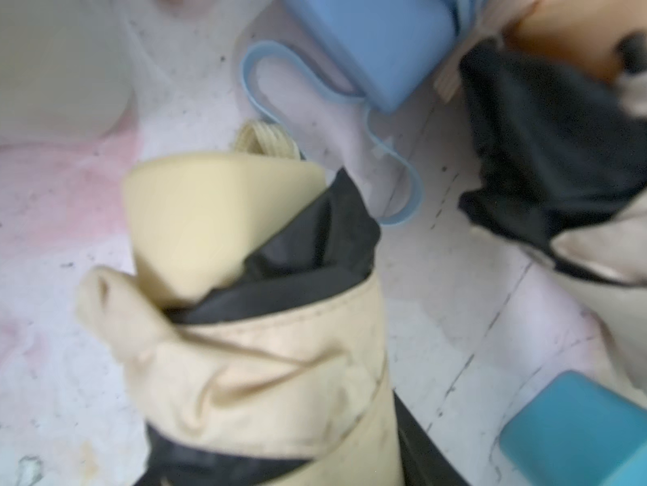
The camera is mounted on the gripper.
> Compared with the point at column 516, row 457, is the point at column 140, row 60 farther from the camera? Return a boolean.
False
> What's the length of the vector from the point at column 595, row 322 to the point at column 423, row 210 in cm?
9.6 centimeters
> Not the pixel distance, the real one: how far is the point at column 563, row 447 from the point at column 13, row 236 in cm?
20.6 centimeters
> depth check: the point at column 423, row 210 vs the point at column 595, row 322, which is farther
The point at column 595, row 322
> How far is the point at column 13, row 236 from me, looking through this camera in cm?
7.5 centimeters
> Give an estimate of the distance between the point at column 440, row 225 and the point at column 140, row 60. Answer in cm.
11.5 centimeters
